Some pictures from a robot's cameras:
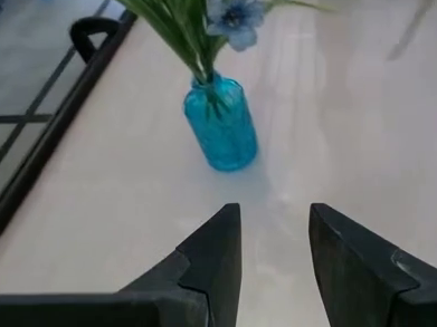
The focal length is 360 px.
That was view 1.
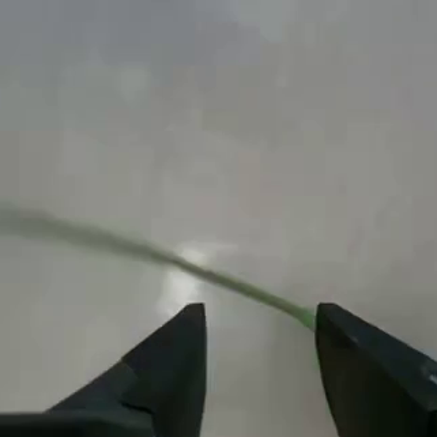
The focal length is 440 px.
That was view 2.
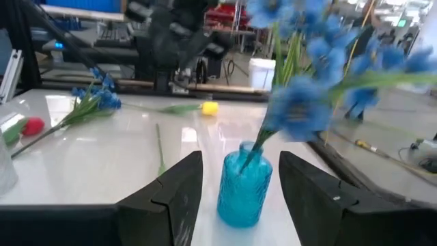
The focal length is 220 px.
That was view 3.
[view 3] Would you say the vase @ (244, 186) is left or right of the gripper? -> Easy: right.
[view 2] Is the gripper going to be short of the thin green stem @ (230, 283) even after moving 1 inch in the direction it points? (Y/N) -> Y
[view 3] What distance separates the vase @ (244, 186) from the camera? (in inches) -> Roughly 10.5 inches.
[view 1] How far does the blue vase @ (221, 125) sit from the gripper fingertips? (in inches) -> Distance is 10.3 inches.
